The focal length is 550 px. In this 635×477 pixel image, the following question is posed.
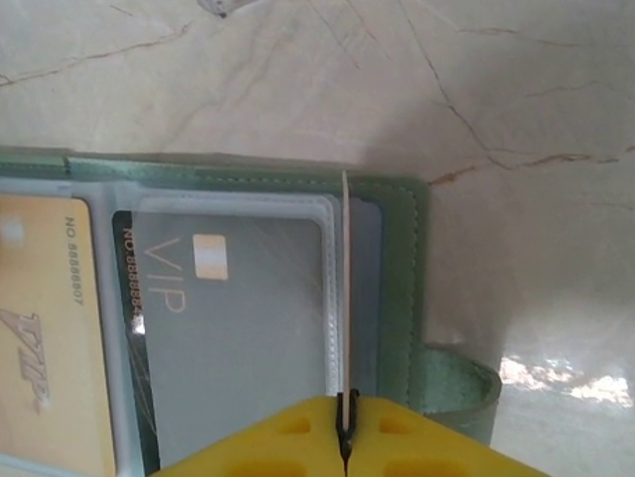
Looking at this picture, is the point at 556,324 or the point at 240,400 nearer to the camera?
the point at 556,324

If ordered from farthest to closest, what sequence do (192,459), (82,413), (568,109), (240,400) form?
(82,413), (240,400), (568,109), (192,459)

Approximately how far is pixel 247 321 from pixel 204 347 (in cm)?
1.6

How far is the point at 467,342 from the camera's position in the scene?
12.7 cm

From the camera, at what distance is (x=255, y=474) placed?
0.237 ft

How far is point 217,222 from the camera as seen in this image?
0.130 meters

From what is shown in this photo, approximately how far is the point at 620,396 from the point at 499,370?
2.6cm

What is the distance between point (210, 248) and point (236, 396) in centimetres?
3.9

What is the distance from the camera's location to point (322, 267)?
0.409ft

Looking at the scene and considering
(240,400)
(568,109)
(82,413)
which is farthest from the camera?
(82,413)

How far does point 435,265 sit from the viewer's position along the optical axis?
0.125 metres

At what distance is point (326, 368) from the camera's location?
130mm

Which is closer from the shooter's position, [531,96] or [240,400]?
[531,96]

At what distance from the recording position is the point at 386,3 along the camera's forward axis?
11.4 centimetres

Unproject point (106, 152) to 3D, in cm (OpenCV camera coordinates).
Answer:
(-5.8, -2.4, 15.1)

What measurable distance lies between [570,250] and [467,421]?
0.140ft

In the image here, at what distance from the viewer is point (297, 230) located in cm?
12.4

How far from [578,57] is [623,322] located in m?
0.056

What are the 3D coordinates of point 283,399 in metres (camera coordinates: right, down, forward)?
(-0.008, 0.040, 0.136)

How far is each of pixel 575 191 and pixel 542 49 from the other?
30 millimetres

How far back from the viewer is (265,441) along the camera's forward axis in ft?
0.248

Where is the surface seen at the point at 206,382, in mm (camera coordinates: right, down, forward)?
(-28, 37, 143)

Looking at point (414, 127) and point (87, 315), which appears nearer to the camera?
point (414, 127)
